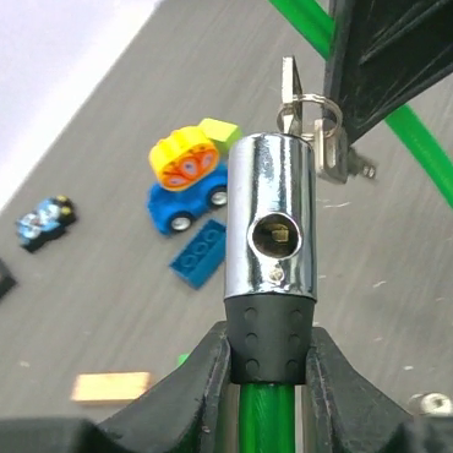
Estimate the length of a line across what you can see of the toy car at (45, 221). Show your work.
True span: about 7.5 cm
Edges: (18, 238), (73, 205)
Apparent span = sqrt((73 - 18)^2 + (238 - 205)^2) = 64 px
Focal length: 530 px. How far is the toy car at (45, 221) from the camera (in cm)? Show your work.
Depth = focal length * true span / apparent span = 530 * 7.5 / 64 = 62.1 cm
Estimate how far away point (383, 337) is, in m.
0.412
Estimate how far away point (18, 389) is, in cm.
51.7
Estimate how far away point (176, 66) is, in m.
0.725
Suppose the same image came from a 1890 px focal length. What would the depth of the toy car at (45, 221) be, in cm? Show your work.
Depth = focal length * true span / apparent span = 1890 * 7.5 / 64 = 221.5 cm
